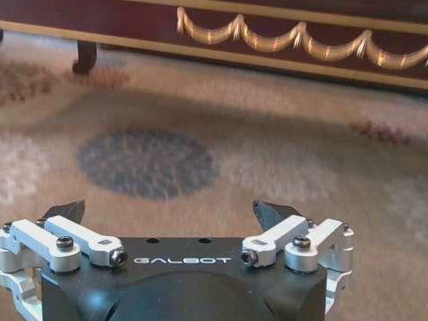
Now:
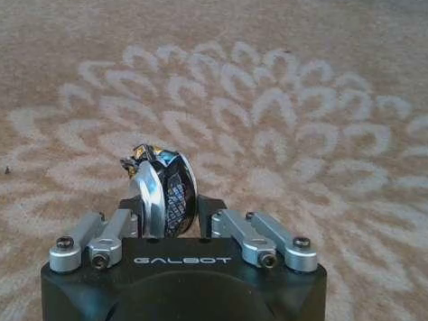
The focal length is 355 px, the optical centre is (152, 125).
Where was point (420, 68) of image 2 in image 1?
[359, 302]
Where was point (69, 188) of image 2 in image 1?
out of view
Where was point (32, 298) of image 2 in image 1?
out of view
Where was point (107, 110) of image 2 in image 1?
out of view
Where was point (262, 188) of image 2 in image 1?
out of view
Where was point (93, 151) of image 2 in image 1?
out of view
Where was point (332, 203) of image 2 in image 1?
out of view
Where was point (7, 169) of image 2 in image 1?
out of view
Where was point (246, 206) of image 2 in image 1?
out of view
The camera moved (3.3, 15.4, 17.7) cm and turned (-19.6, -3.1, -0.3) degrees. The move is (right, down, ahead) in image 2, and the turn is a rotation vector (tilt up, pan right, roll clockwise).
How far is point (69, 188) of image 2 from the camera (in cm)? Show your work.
Match in image 1: out of view, so can't triangulate
Depth by eye: about 27.1 cm
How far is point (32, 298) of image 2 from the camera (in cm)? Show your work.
Match in image 1: out of view, so can't triangulate
Depth by eye: about 21.1 cm
